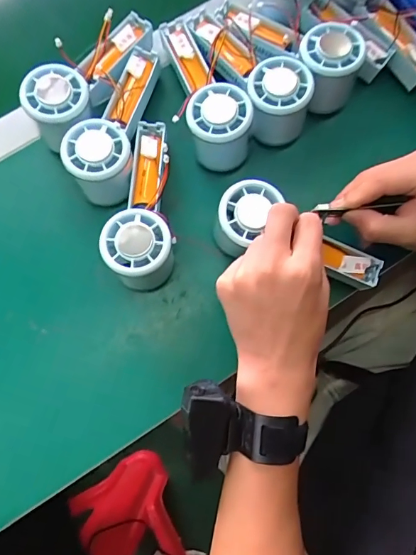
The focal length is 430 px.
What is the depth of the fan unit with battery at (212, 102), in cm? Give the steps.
Edge pixels: (183, 21), (226, 172)
Physical span ~ 14.5 cm
Span in the image = sqrt((226 - 183)**2 + (172 - 21)**2) = 157 px
Distance from the camera = focal length * physical span / span in the image = 430 * 14.5 / 157 = 39.7 cm
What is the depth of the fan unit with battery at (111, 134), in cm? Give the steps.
Edge pixels: (136, 47), (96, 205)
Physical span ~ 15.1 cm
Span in the image = sqrt((136 - 96)**2 + (205 - 47)**2) = 163 px
Distance from the camera = focal length * physical span / span in the image = 430 * 15.1 / 163 = 39.8 cm
